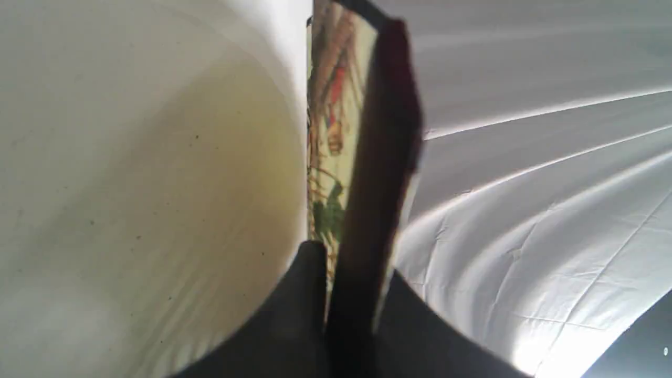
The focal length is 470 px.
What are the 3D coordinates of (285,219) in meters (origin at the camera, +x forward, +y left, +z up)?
(0.418, 0.040, -0.052)

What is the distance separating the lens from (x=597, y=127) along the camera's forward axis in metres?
1.36

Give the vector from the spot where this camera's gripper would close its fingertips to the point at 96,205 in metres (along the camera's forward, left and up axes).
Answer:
(0.072, 0.097, 0.012)

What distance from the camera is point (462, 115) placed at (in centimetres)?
142.9

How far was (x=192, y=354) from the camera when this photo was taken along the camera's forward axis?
0.31 metres

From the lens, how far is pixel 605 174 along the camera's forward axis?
4.714 feet

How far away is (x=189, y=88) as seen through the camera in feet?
0.77

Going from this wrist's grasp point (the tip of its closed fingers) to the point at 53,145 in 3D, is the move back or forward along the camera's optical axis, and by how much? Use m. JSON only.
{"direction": "forward", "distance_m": 0.046}

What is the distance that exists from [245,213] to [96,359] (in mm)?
137

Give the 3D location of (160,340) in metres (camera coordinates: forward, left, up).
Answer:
(0.267, 0.095, -0.100)

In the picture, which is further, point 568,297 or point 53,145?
point 568,297

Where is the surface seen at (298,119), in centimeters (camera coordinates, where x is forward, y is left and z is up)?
(38.5, 2.6, 3.4)

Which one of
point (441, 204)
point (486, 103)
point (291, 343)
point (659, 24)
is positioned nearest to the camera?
point (291, 343)

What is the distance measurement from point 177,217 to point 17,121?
109 mm

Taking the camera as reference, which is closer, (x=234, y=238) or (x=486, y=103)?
(x=234, y=238)

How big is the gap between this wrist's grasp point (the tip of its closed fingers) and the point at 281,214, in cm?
28.5

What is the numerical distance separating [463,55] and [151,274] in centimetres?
117.7

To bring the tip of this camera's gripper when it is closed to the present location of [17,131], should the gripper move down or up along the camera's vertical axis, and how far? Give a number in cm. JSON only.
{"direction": "up", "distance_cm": 3.9}

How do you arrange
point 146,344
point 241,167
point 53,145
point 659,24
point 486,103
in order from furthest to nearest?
point 486,103 > point 659,24 > point 241,167 > point 146,344 > point 53,145

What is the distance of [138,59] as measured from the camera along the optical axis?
197mm

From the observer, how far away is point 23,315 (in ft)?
0.57

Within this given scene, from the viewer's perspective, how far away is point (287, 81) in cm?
34.8

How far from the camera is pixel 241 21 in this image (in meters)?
0.27

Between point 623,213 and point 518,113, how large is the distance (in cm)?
49.2

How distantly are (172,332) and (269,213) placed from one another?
12.2 cm

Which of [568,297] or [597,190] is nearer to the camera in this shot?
[597,190]

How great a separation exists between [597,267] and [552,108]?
2.164 feet
